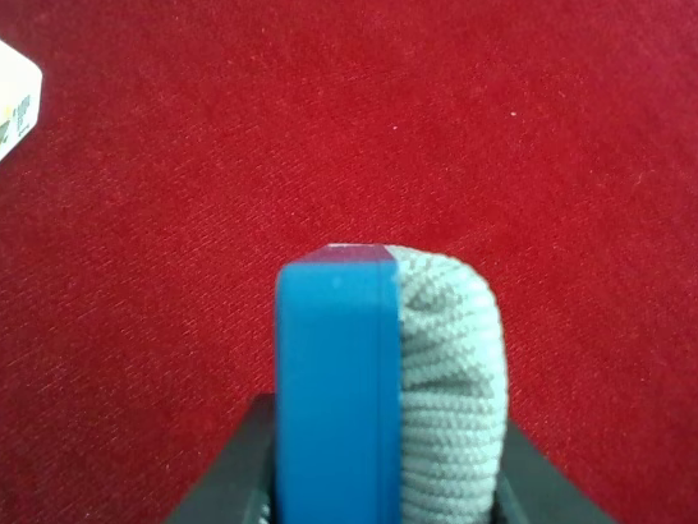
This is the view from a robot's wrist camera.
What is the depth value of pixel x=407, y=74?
Roughly 0.458 meters.
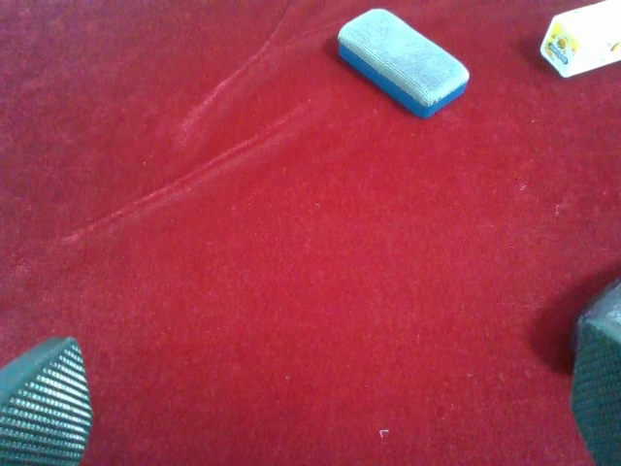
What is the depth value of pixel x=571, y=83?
Roughly 0.537 meters.
